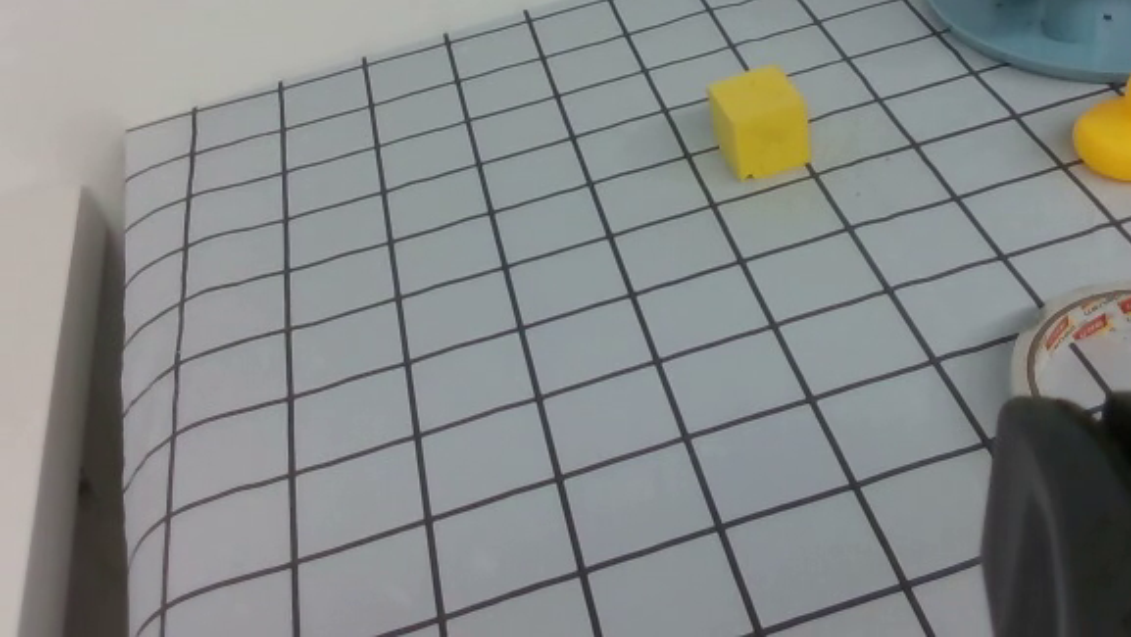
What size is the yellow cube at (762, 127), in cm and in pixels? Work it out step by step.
Actual size ≈ 4.9 cm
Edges: (745, 72), (777, 173)
Size in pixels = √((777 - 745)² + (173 - 72)²) = 106 px
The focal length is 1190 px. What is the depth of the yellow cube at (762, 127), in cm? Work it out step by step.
Depth = focal length × actual size / size in pixels = 1190 × 4.9 / 106 = 55.0 cm
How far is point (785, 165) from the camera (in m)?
0.549
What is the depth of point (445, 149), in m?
0.608
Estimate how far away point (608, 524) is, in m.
0.416
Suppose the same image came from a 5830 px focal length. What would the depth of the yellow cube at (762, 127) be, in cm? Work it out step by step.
Depth = focal length × actual size / size in pixels = 5830 × 4.9 / 106 = 269.5 cm
